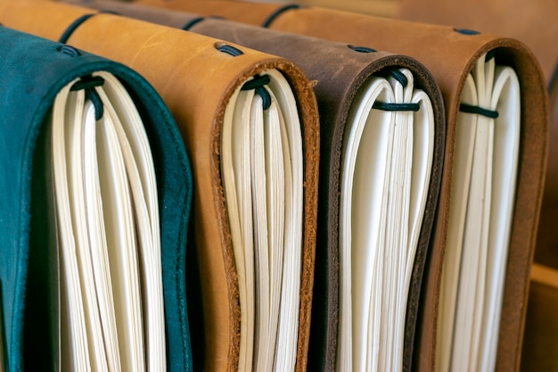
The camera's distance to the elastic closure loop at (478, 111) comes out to 32.2 cm.
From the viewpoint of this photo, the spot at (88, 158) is 27.3 cm away.
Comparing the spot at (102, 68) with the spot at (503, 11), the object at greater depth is the spot at (503, 11).
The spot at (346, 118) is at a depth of 29.4 cm.
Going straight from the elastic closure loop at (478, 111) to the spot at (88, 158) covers 13.8 cm.
